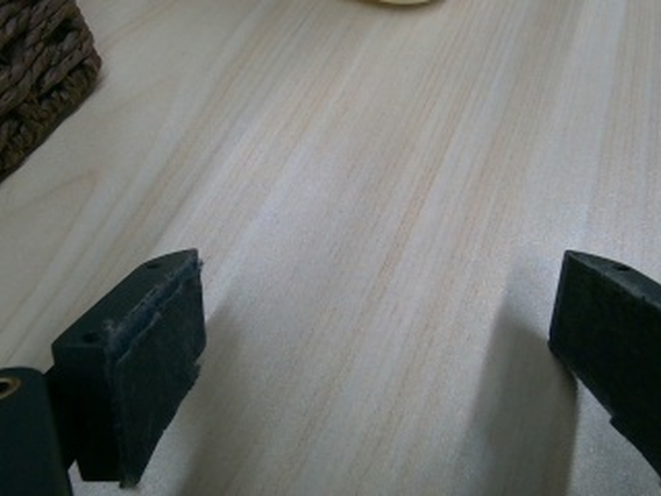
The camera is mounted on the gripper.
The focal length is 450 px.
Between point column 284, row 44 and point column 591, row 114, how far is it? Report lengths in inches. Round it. Around 4 in, point to point.
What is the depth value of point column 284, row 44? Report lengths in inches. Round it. It's roughly 6 in from the lens.
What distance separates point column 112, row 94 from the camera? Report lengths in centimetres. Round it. It's roughly 14 cm from the lens.
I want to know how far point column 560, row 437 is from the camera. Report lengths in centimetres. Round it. It's 9 cm away.
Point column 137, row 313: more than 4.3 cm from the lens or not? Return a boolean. true
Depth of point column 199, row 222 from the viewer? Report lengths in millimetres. Around 118 mm.
